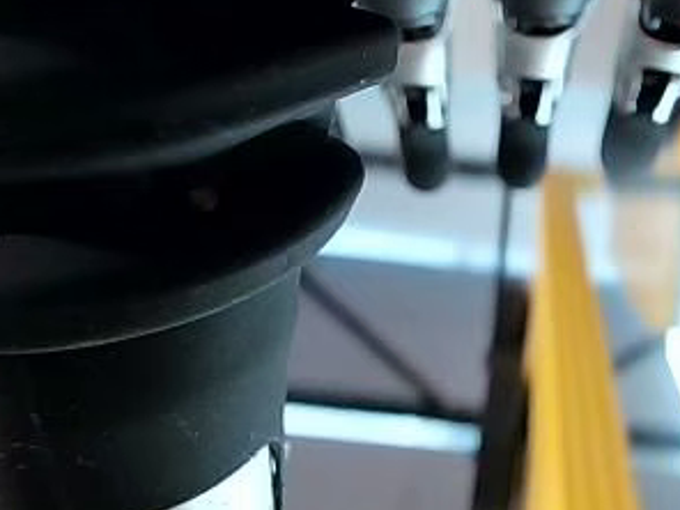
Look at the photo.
Query: Checking: how far is the surface at (x=155, y=465) from my camera right now? Use cm.
Result: 7.0 cm.
Query: Which of the two, the surface at (x=501, y=35) or the surface at (x=653, y=53), is further from the camera?
Result: The surface at (x=501, y=35).
Query: Which of these two is further from the camera: the surface at (x=281, y=334), the surface at (x=660, y=102)?
Result: The surface at (x=660, y=102).
Query: Q: distance between the surface at (x=281, y=334) and the surface at (x=155, y=465)? Use cm.
Result: 1.7 cm.
Query: What depth does the camera see the surface at (x=407, y=19) at? Use cm.
Result: 13.5 cm.
Query: How far away does the surface at (x=240, y=421) sit from the point where this was shot? Use cm.
Result: 7.3 cm.
